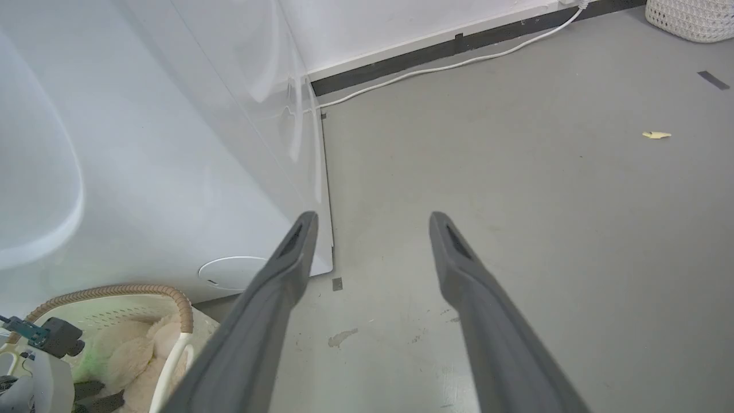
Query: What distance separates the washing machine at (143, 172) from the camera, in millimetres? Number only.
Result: 226
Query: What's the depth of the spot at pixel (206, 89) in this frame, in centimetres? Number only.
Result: 20
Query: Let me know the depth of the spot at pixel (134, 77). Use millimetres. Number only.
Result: 168
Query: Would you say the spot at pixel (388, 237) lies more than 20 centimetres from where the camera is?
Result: Yes
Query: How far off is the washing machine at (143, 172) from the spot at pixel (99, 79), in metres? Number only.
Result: 0.08
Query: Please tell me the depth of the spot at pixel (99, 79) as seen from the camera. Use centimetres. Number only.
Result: 17
